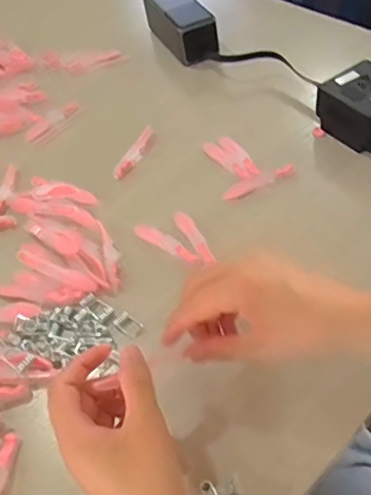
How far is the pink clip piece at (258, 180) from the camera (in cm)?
51.6
